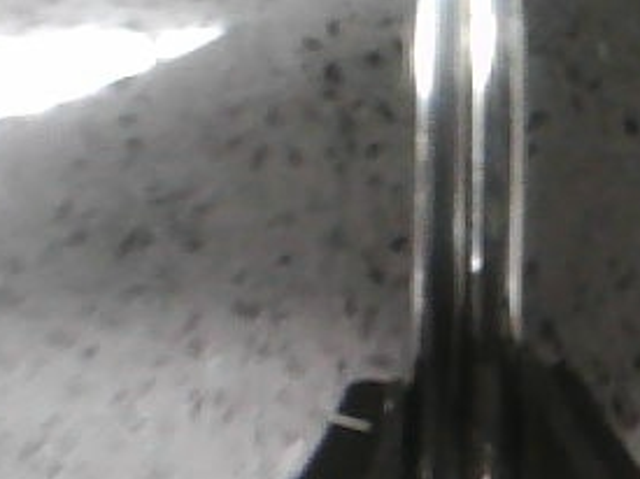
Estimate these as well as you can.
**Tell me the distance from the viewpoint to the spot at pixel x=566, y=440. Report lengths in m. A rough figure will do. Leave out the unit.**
0.10

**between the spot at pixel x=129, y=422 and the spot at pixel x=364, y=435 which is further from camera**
spot at pixel x=129, y=422

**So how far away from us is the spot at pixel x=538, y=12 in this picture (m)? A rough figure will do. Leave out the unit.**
0.12

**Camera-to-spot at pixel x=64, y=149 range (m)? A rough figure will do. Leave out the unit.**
0.12

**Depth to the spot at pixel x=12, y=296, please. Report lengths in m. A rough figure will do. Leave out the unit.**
0.13

